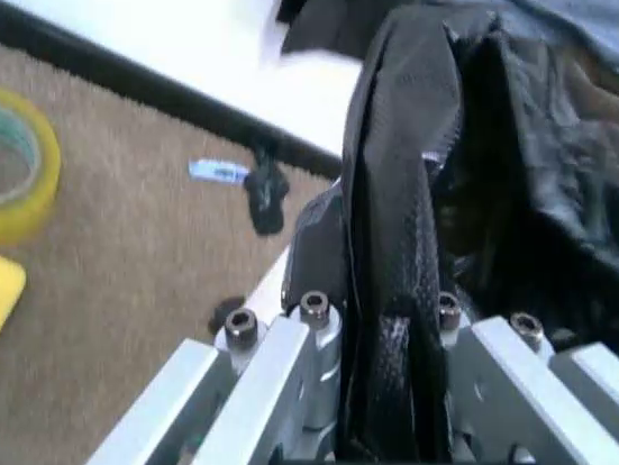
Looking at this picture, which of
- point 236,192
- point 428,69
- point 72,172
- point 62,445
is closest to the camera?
point 428,69

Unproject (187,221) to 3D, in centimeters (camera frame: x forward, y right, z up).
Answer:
(52.8, -17.3, 1.2)

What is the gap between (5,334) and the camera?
37.3 cm

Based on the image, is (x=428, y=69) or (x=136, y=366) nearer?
(x=428, y=69)

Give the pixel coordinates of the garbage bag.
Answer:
[509,173]

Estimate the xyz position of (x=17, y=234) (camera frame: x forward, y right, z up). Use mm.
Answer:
(395, -306, -1)

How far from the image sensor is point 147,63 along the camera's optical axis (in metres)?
0.483

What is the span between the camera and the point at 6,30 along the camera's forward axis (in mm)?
435

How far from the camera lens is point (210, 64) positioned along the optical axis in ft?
1.614

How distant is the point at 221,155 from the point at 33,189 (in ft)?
0.842

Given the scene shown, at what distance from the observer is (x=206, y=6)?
42.9 cm

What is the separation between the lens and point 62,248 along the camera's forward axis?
0.426m

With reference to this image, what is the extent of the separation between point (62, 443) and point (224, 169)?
0.336 m

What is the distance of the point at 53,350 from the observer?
0.391 m

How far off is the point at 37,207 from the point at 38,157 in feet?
0.136

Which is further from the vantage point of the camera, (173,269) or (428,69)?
(173,269)

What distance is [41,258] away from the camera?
0.410m

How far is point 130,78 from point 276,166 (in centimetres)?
24.1
